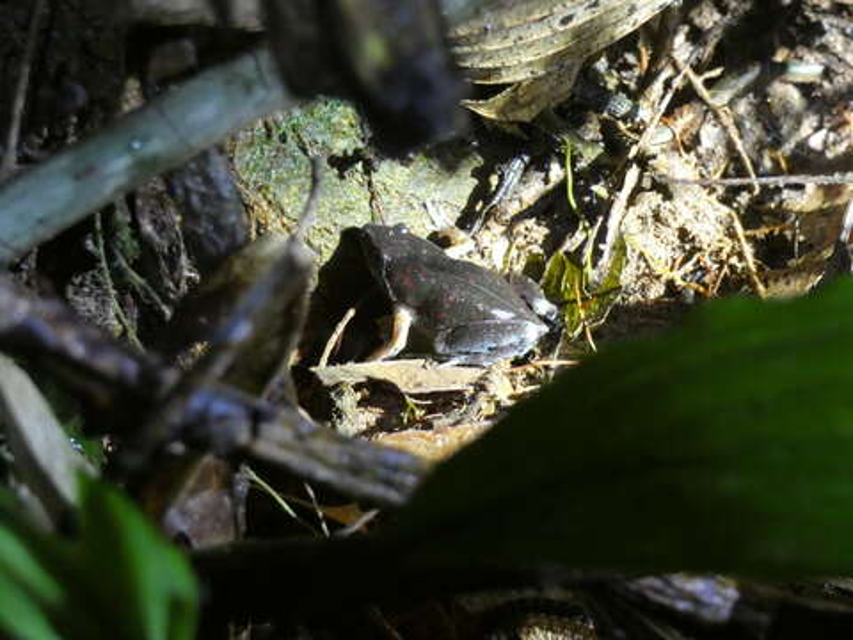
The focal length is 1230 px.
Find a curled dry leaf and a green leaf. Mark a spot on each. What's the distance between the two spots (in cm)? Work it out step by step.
Curled dry leaf: pixel (402, 376), depth ≈ 27.3 cm
Green leaf: pixel (580, 288), depth ≈ 28.9 cm
Offset across the image ≈ 4.6 cm
Depth offset = 28.9 − 27.3 = 1.6 cm
Total distance = √(offset across the image² + depth offset²) = √(4.6² + 1.6²) = 4.9 cm
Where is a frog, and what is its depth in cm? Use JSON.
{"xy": [450, 301], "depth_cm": 29.3}
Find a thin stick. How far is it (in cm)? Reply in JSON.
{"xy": [722, 118], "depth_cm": 30.0}
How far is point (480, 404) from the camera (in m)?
0.266
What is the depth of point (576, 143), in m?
0.292
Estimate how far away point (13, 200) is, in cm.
18.6
